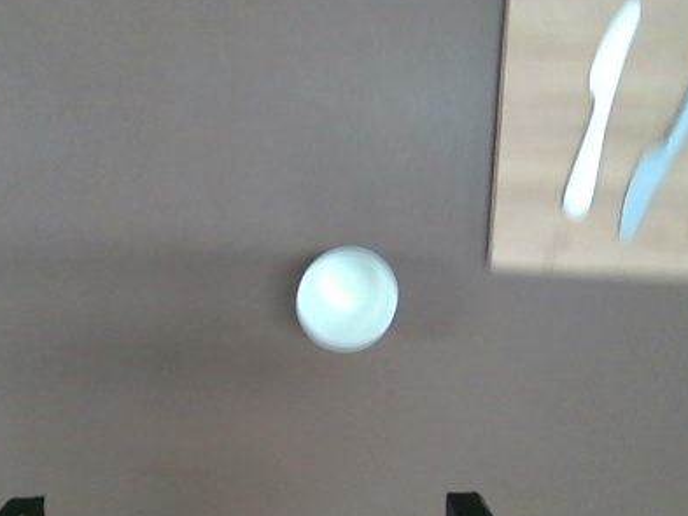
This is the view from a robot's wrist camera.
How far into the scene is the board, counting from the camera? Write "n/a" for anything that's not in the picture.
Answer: 57.8 centimeters
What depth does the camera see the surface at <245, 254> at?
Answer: 60.6 centimeters
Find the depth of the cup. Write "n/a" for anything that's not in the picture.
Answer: 56.2 centimeters
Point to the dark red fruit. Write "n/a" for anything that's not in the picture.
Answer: n/a
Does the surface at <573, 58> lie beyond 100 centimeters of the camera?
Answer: no
